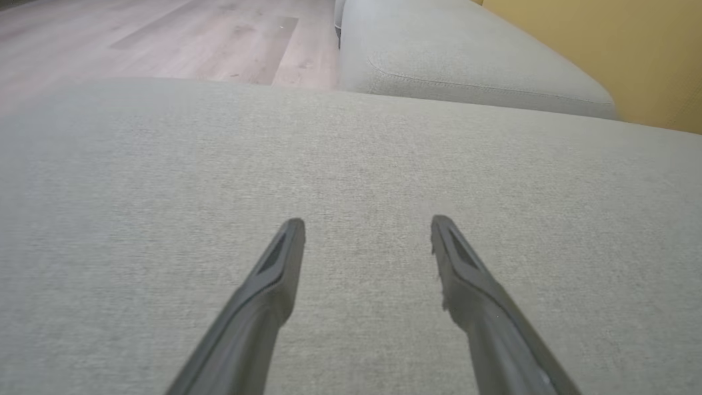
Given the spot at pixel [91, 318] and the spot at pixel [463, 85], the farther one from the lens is the spot at pixel [463, 85].
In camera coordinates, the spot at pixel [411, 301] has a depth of 17.5 cm.
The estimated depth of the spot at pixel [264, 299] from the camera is 7.7 cm.
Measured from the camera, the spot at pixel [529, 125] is 36.3 cm away.
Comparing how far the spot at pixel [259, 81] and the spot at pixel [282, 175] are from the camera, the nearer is the spot at pixel [282, 175].
